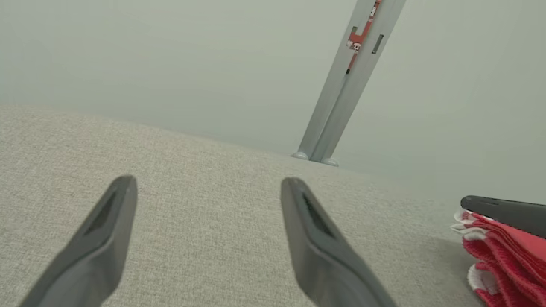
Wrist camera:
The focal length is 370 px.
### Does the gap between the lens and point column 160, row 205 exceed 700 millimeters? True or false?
false

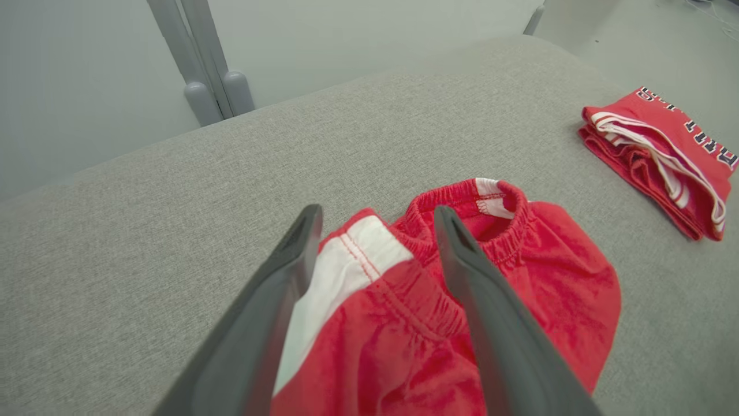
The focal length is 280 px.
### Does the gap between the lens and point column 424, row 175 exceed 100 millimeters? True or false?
true

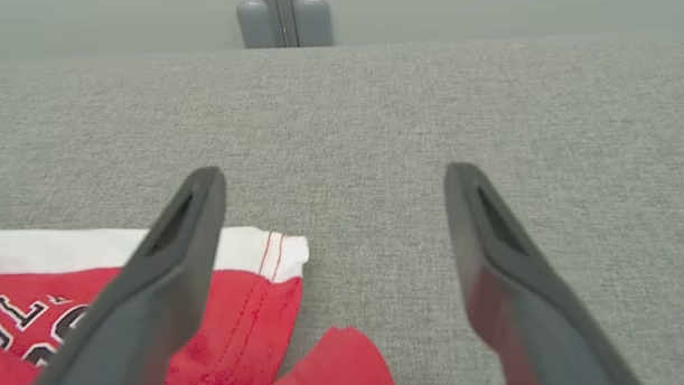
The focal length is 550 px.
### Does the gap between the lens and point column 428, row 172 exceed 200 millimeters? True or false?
true

